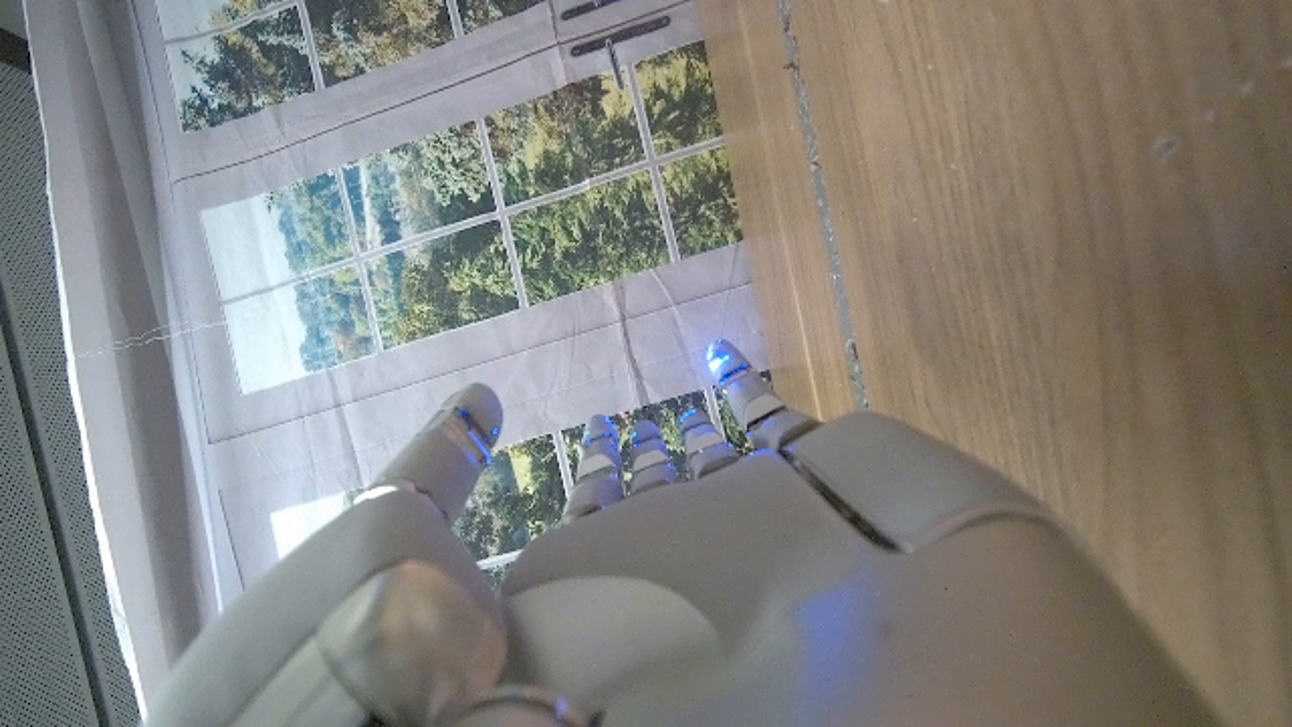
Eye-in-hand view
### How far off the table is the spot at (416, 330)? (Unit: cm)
It's 42.4 centimeters up.

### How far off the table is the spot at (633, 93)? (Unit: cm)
It's 9.4 centimeters up.

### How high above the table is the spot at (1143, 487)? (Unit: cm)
Its height is 0.0 centimeters.

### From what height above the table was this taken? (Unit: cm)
It's 11.2 centimeters up.

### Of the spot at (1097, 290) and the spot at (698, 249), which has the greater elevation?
The spot at (698, 249) is higher.

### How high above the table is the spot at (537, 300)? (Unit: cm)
It's 26.3 centimeters up.

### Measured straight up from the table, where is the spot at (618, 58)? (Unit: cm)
Its height is 10.4 centimeters.

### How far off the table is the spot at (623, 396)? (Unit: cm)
Its height is 18.1 centimeters.

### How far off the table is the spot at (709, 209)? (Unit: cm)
Its height is 3.3 centimeters.

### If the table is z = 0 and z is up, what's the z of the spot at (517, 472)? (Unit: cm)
Its height is 33.0 centimeters.

